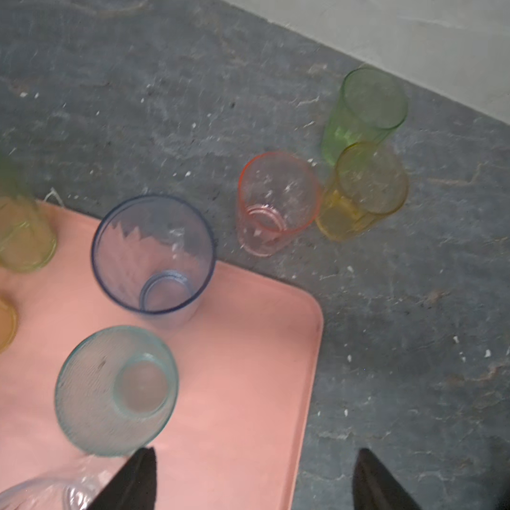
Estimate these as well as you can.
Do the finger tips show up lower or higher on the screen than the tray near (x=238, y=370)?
Lower.

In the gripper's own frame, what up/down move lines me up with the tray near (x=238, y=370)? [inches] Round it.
Down 6 in.

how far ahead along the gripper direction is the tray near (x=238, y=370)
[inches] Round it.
~8 in.

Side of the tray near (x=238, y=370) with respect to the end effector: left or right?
Left.

